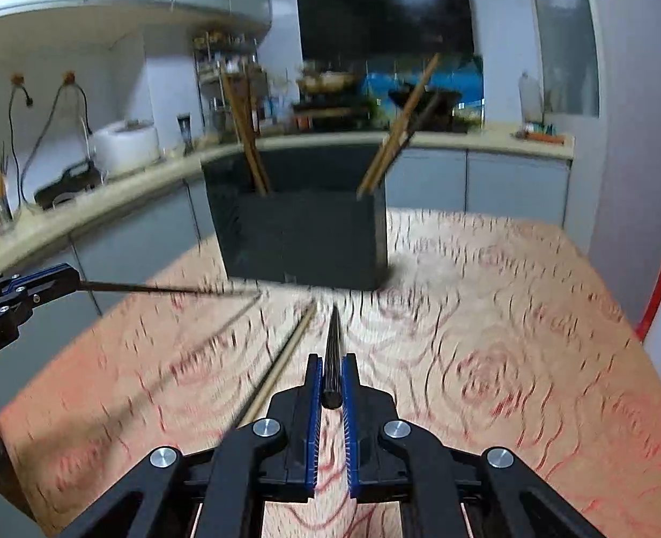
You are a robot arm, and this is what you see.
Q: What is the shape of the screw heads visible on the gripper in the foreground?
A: Round
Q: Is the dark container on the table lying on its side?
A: No, the dark container is standing upright.
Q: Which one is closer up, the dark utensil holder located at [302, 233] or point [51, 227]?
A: dark utensil holder located at [302, 233]
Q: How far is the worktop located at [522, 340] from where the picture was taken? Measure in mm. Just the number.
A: 273
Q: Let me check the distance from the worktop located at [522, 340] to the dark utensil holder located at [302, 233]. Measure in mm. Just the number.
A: 258
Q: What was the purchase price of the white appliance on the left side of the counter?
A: The purchase price of the appliance cannot be determined from the photo.
